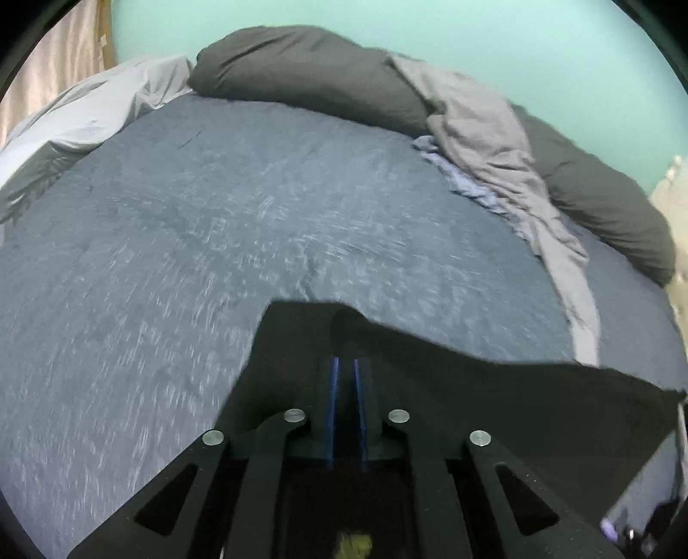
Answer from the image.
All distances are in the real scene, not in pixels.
spatial distance point <441, 388> to point <225, 325>: 17.1 centimeters
point <366, 112> distance from lens: 47.2 centimeters
point <563, 327> ↔ point <136, 240> distance: 56.0 centimeters
range point <366, 112> to point <530, 259>: 43.7 centimeters
